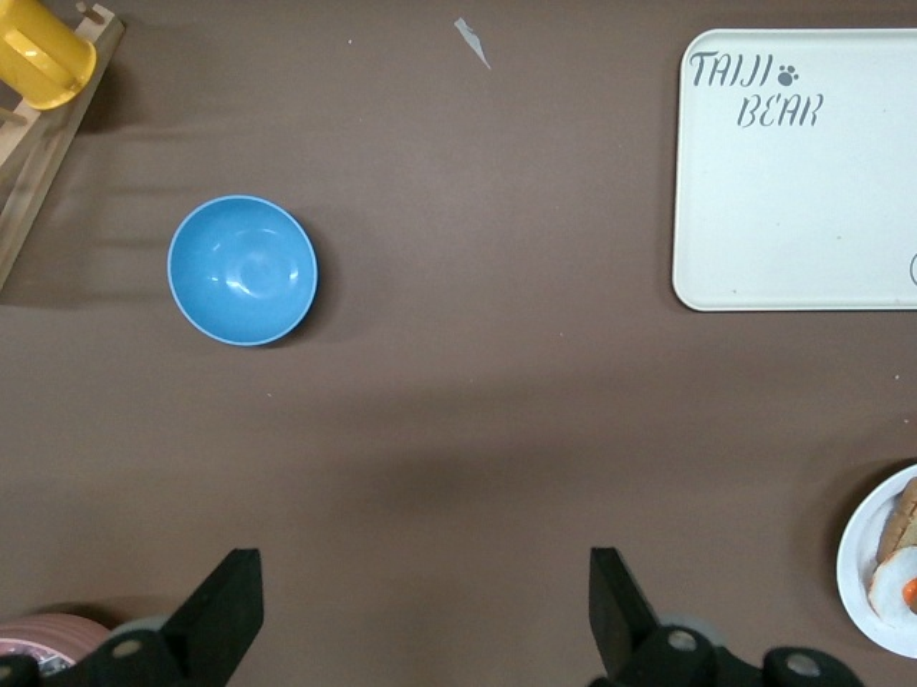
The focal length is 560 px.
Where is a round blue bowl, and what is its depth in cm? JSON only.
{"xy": [244, 268], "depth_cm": 53.2}
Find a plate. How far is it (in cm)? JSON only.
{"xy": [857, 547], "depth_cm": 57.7}
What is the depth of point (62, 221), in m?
0.531
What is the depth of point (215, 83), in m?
0.517
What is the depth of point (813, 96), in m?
0.527
